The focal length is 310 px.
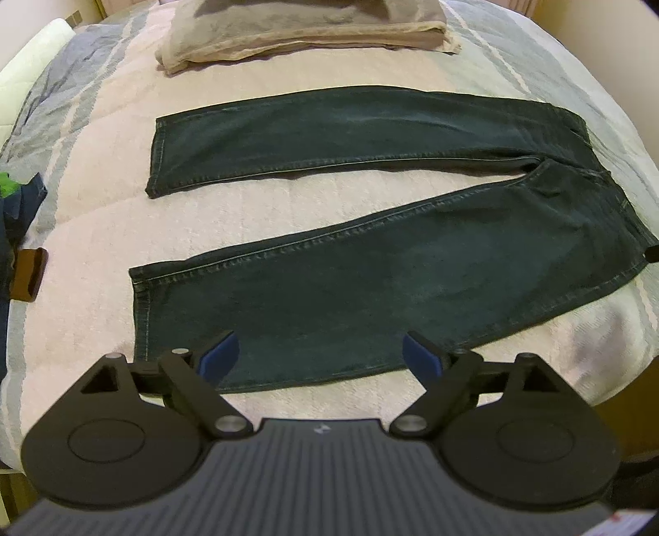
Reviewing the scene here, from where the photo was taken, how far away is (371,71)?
21.12 inches

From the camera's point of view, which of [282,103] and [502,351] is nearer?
[502,351]

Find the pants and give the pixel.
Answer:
[370, 280]

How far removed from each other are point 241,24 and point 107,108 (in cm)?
38.0

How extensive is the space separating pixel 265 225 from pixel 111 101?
0.59m

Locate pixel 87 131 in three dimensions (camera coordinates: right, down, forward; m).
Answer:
(-0.564, -0.337, 0.511)

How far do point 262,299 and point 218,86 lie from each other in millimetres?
483

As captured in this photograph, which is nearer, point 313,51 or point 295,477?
point 295,477

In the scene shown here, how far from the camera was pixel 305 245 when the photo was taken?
0.38 metres

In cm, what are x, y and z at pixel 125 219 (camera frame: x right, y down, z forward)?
(-32.6, -8.8, 42.2)

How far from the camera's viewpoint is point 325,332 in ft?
1.14

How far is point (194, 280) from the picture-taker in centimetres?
35.8

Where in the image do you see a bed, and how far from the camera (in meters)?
[103, 230], 0.415 meters

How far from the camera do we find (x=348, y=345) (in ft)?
1.12

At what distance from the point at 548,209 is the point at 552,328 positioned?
0.20m

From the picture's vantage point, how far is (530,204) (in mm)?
402

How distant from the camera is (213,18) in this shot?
0.48 meters

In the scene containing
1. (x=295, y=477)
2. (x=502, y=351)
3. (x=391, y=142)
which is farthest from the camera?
(x=391, y=142)

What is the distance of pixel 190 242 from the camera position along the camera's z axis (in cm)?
40.2
